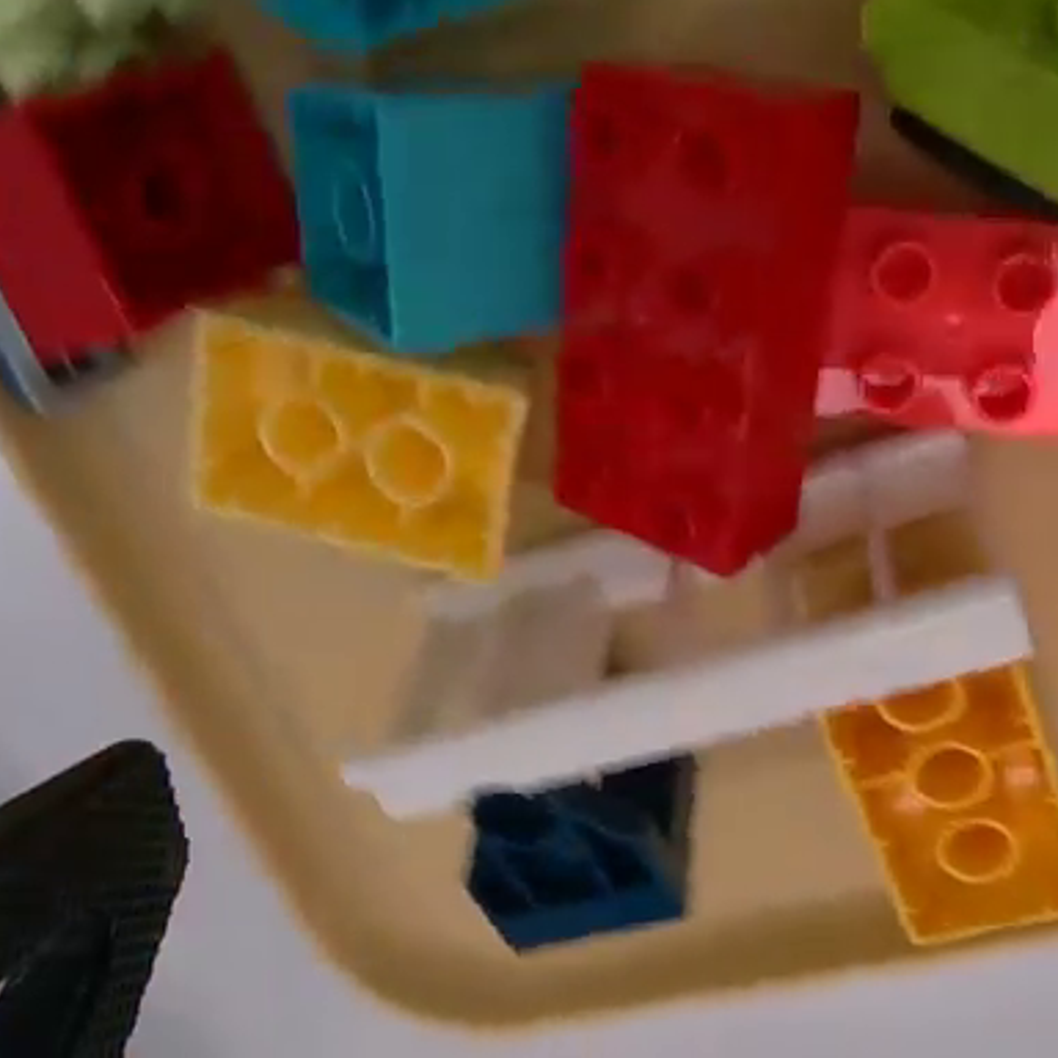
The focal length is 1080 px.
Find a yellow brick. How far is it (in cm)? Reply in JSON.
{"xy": [354, 442], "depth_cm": 15.4}
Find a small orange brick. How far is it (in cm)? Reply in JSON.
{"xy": [965, 805], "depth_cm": 16.9}
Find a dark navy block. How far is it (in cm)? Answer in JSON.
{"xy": [582, 852], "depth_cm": 16.1}
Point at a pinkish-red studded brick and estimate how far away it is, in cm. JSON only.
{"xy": [1001, 320], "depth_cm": 14.9}
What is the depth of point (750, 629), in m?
0.185
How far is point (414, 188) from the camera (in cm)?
13.0
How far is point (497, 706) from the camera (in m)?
0.153
